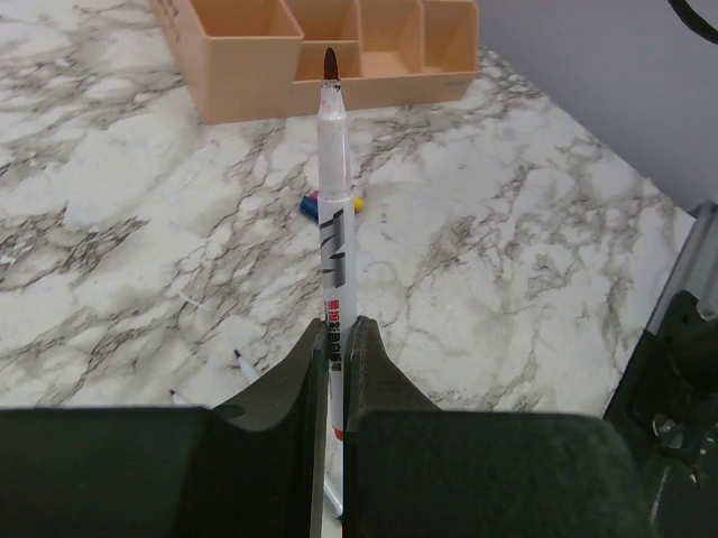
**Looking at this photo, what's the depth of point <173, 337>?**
30.2 centimetres.

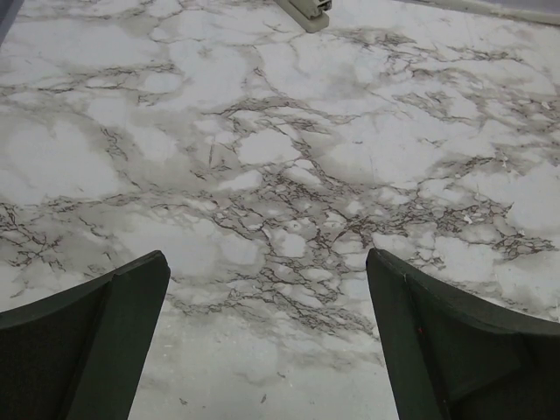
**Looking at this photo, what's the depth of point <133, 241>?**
27.3 centimetres.

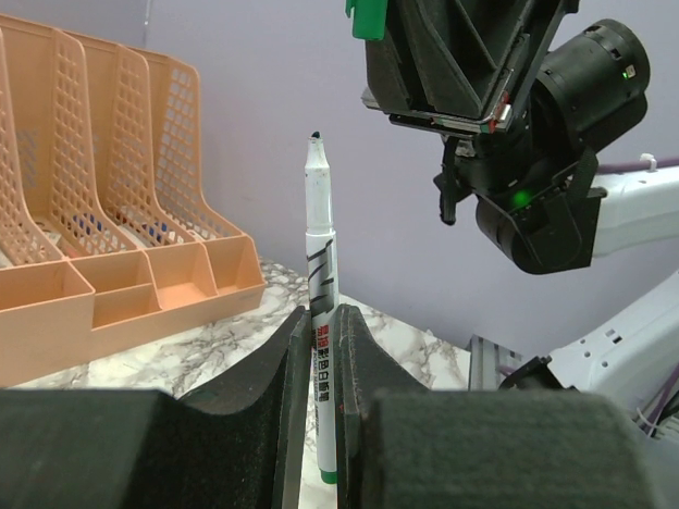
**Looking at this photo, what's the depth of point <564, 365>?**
40.6 centimetres.

